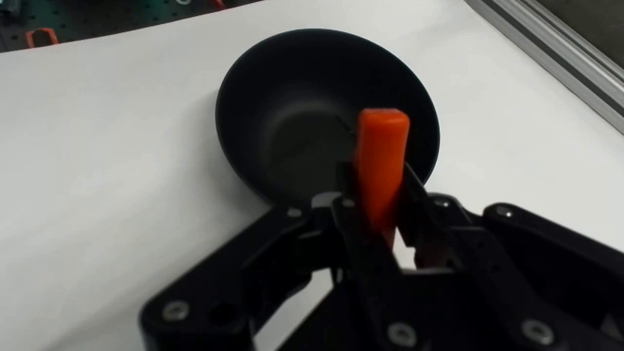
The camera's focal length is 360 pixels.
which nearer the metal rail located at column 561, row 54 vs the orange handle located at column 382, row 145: the orange handle
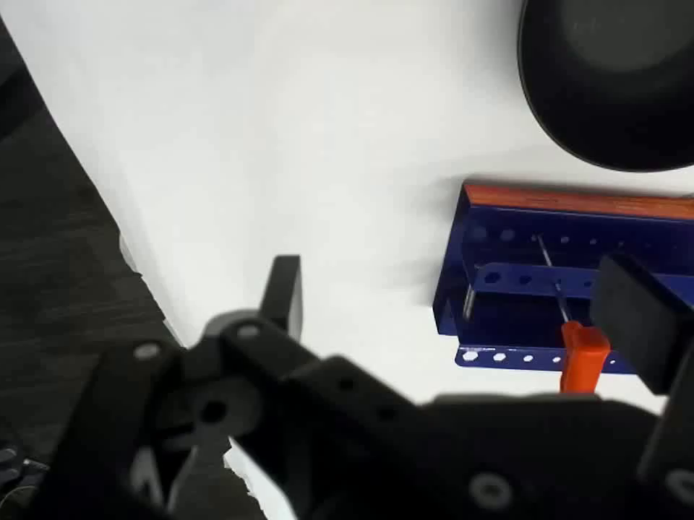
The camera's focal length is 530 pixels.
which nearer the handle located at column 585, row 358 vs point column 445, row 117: the handle located at column 585, row 358
